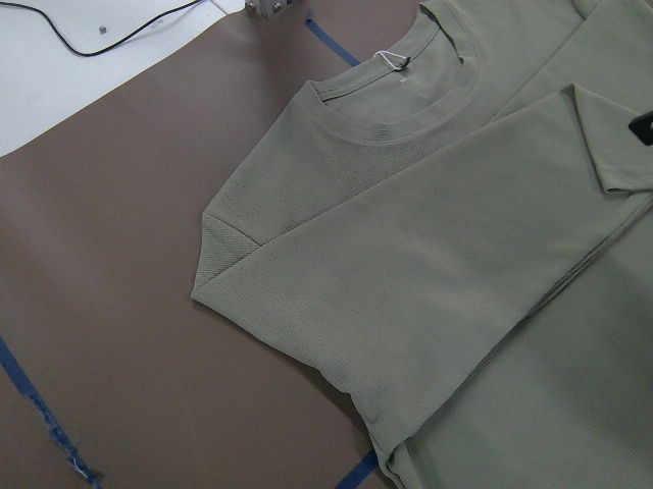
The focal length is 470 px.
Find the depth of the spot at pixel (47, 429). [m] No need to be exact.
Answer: ~0.33 m
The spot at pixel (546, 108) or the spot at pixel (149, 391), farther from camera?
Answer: the spot at pixel (546, 108)
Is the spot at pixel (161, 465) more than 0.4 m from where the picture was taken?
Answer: no
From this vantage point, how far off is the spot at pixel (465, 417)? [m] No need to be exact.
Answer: ~0.34 m
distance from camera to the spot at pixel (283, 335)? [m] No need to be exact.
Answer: ~0.36 m
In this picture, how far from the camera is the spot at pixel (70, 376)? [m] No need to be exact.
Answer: ~0.35 m
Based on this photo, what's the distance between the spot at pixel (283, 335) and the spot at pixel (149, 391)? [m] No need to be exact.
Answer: ~0.10 m
